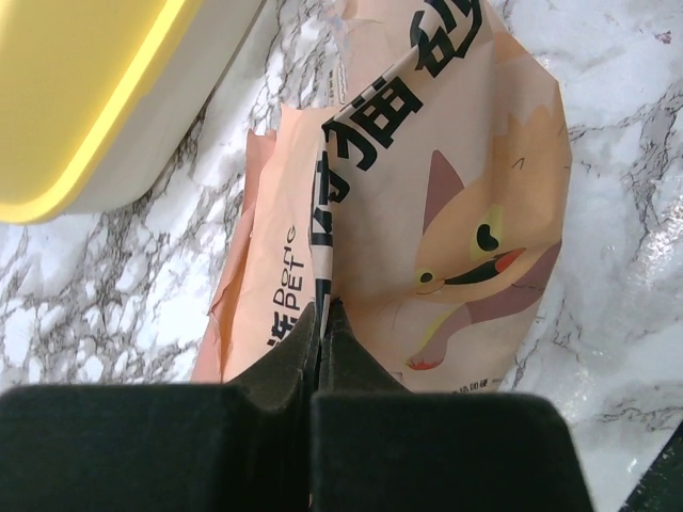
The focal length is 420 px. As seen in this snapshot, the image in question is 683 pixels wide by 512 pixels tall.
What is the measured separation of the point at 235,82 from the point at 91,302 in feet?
0.736

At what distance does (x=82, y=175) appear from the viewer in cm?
25.8

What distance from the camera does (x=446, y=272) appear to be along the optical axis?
0.497ft

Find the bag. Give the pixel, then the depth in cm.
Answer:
(459,192), 13.5 cm

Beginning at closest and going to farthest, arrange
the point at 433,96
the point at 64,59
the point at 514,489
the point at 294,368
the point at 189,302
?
the point at 514,489 < the point at 294,368 < the point at 433,96 < the point at 64,59 < the point at 189,302

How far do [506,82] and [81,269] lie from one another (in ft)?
1.217

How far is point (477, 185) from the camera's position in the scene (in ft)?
0.446

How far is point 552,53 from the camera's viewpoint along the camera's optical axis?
251 mm

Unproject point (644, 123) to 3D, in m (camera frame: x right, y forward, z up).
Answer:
(0.169, 0.233, 0.078)

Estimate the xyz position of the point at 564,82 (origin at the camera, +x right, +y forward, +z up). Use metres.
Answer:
(0.131, 0.248, 0.107)

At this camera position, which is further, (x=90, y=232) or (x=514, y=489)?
(x=90, y=232)

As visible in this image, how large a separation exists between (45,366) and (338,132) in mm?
395

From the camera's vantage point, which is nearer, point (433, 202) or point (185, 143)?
point (433, 202)

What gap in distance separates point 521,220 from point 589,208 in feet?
0.389

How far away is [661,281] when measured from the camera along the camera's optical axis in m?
0.226

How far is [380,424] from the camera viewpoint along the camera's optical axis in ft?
0.106

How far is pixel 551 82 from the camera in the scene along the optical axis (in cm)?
15.2

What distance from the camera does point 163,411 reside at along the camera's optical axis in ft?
0.108
